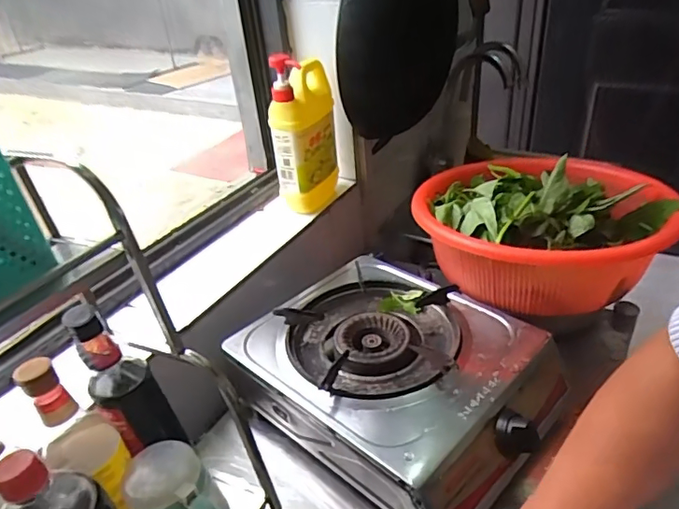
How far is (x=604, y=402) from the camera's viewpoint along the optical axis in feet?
1.210

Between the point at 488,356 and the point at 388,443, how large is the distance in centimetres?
18.0

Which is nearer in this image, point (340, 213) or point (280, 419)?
point (280, 419)

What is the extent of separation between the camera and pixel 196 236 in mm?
881

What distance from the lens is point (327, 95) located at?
88.5 cm

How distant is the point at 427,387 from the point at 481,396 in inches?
2.44

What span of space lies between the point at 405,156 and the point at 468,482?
82.5cm

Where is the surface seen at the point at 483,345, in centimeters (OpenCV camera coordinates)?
(18.2, 11.5, 65.7)

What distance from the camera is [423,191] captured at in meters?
0.846

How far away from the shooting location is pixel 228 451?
72.5 centimetres

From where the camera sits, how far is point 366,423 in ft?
1.877

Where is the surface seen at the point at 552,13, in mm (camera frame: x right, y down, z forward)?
(989, -1113, 2488)

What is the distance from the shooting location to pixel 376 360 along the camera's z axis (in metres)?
0.655

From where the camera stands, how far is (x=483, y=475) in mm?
556

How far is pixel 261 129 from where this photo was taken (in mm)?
1061

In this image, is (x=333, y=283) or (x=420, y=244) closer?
(x=333, y=283)

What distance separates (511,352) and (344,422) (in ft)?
0.750

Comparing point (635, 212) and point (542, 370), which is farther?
point (635, 212)

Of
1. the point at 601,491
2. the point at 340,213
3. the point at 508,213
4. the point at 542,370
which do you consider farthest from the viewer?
the point at 340,213

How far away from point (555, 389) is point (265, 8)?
768mm

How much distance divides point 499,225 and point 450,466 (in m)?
0.349

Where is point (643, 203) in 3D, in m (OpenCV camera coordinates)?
(0.454, -0.076, 0.780)

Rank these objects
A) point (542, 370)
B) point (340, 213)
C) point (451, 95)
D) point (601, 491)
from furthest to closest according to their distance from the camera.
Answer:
1. point (451, 95)
2. point (340, 213)
3. point (542, 370)
4. point (601, 491)
